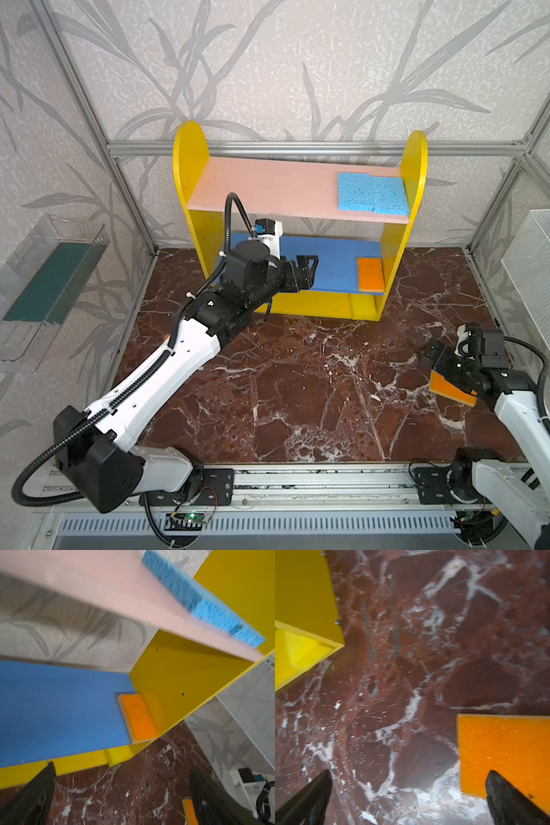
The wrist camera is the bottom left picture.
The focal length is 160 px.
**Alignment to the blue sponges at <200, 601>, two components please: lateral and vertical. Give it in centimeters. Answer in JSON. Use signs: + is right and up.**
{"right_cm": 7.1, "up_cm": 8.9}

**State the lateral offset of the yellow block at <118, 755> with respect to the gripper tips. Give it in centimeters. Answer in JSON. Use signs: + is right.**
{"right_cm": -0.6}

